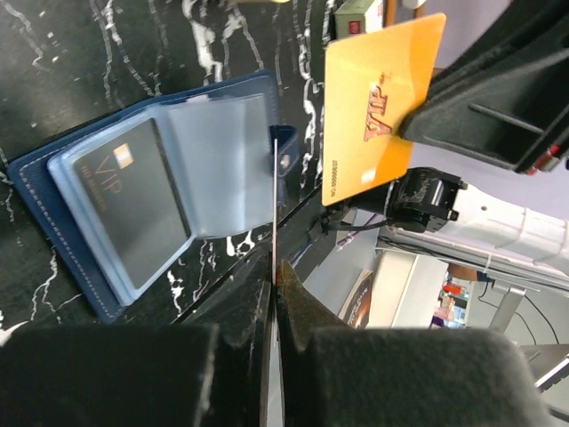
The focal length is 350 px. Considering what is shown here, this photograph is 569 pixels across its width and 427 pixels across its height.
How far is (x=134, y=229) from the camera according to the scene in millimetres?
193

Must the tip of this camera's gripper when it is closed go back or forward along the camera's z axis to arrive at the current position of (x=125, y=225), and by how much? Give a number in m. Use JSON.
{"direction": "forward", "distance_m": 0.037}

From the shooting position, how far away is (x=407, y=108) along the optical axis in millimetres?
160

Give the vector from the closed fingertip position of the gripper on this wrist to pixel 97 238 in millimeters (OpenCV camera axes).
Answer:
(-89, -8, 24)

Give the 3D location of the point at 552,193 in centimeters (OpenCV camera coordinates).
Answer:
(54.1, -4.5, 67.8)

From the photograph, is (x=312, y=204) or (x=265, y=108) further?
(x=312, y=204)

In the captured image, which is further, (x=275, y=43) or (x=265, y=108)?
(x=275, y=43)

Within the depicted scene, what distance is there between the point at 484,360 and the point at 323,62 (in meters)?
0.378

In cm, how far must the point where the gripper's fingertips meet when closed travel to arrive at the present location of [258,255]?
20.5

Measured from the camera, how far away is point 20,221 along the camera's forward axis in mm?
152

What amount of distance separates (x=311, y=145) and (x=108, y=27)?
257mm

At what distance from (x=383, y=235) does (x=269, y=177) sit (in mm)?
696

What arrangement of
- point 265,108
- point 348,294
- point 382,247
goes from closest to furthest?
1. point 265,108
2. point 348,294
3. point 382,247

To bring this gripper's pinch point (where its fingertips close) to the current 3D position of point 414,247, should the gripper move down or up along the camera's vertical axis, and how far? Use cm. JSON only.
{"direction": "down", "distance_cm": 5.8}

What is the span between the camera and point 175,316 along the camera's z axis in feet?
0.864

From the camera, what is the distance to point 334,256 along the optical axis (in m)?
0.577

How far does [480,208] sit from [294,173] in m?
0.264

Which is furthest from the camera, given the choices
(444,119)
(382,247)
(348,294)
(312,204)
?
(382,247)

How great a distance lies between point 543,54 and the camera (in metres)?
0.155

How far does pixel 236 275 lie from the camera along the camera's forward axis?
32.6cm

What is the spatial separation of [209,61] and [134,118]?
0.075 m

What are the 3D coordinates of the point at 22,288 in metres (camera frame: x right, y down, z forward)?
(-0.119, 0.034, 0.160)

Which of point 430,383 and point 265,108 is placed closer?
point 430,383

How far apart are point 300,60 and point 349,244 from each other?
388mm

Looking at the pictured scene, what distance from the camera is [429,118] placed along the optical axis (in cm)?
16.3

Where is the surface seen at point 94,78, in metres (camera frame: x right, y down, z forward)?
(-0.087, -0.065, 0.164)

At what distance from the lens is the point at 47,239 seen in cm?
16.4
